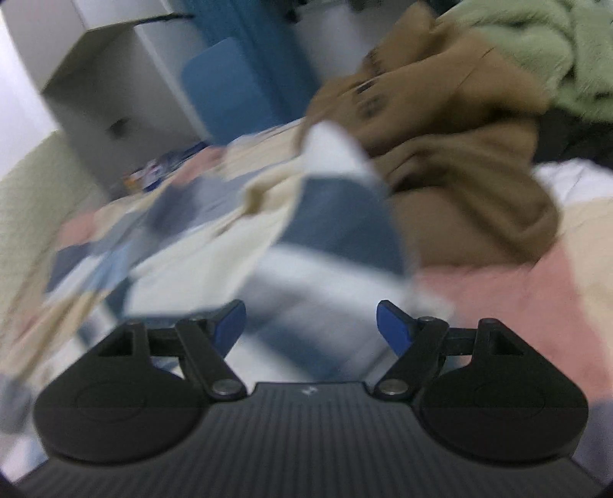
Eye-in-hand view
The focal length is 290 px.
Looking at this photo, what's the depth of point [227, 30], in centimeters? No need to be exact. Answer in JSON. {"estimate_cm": 164}
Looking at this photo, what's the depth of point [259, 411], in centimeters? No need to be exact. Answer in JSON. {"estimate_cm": 5}
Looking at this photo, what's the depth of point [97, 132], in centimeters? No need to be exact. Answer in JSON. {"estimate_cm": 117}
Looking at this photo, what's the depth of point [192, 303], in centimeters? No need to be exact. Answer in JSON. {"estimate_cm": 36}
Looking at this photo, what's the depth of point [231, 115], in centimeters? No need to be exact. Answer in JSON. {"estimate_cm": 137}
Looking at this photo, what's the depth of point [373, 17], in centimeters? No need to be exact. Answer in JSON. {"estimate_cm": 154}
